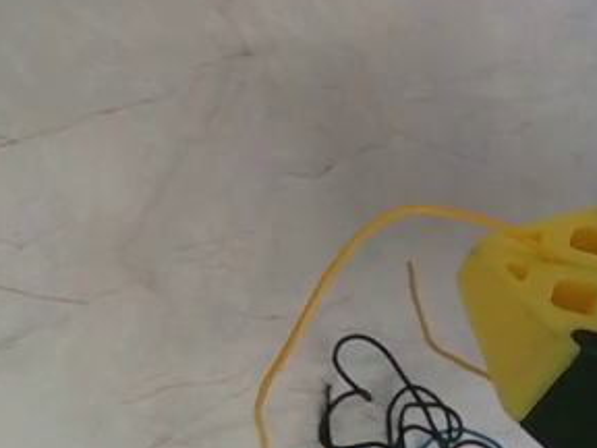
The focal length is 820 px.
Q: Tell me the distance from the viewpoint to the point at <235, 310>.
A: 27.2 centimetres
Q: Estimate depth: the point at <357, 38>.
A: 32.3 centimetres
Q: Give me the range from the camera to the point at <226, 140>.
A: 27.3 centimetres
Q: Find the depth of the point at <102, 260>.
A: 23.8 centimetres
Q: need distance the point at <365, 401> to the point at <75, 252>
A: 13.2 centimetres
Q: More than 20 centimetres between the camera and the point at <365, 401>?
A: yes
